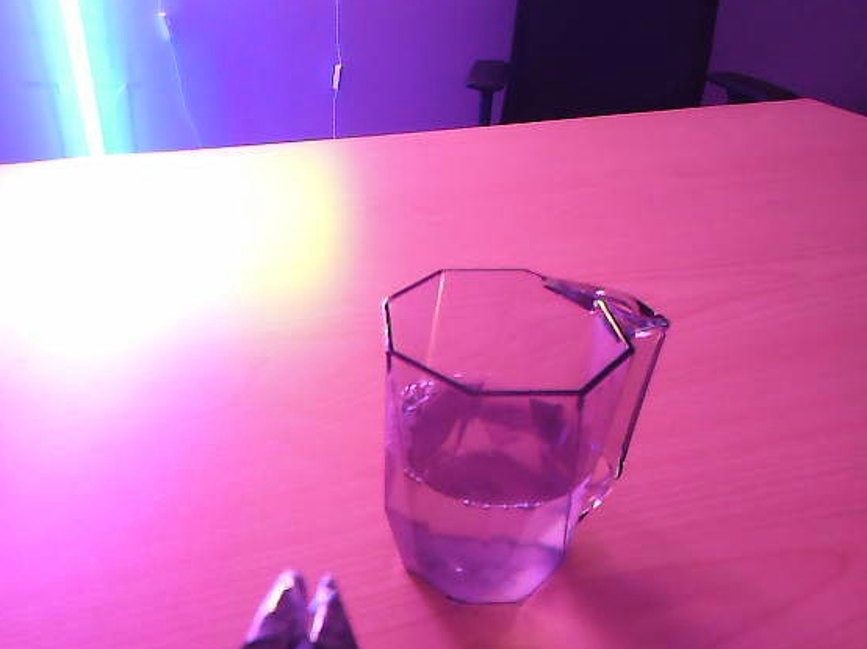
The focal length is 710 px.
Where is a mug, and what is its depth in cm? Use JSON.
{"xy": [501, 429], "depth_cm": 20.5}
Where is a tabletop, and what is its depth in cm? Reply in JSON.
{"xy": [102, 335], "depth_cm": 41.1}
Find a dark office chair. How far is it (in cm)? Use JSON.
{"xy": [617, 22], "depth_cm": 165.5}
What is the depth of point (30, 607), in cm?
25.7
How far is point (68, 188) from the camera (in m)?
0.605
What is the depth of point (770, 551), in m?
0.284
